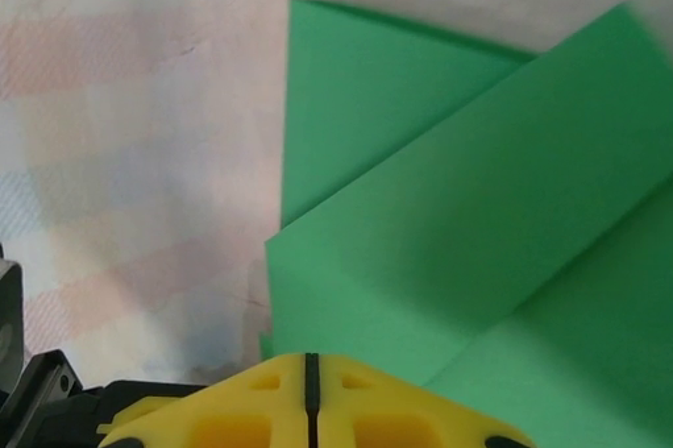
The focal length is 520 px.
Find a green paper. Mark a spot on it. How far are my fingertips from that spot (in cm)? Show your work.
Where the fingertips would meet: pixel (312, 383), depth: about 9.3 cm
Green paper: pixel (432, 245), depth: about 10.2 cm
Forward = object depth - fingertip depth = 10.2 - 9.3 = 0.9 cm
Right of the fingertips: about 2.4 cm
Down from the fingertips: about -2.4 cm
Straight-line distance = sqrt(forward^2 + right^2 + down^2) = sqrt(0.9^2 + 2.4^2 + (-2.4)^2) = 3.5 cm
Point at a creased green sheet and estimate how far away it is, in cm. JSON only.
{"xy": [373, 77], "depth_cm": 10.3}
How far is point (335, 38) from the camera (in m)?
0.108
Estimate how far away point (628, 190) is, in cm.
7.4
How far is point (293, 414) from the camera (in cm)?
6.8
